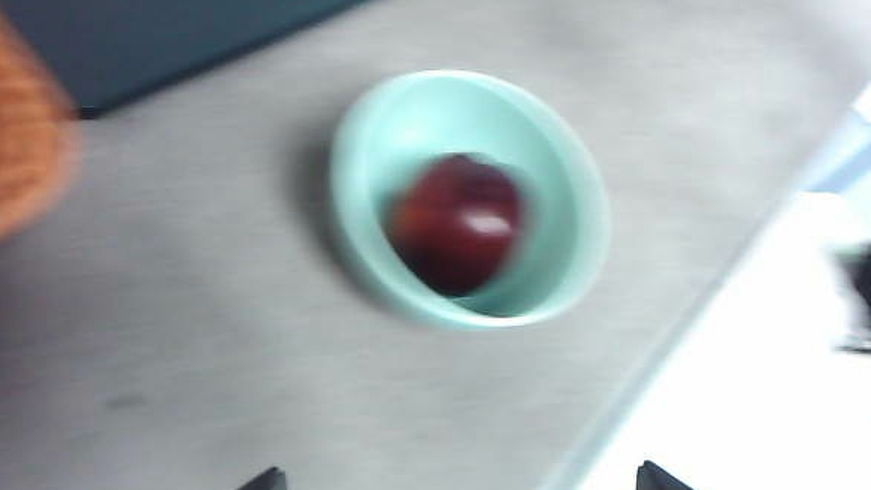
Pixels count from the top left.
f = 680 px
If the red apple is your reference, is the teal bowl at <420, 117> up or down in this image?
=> up
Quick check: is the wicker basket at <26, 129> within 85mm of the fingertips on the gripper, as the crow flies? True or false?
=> false
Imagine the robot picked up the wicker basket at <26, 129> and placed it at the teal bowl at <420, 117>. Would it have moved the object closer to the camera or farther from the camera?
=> farther
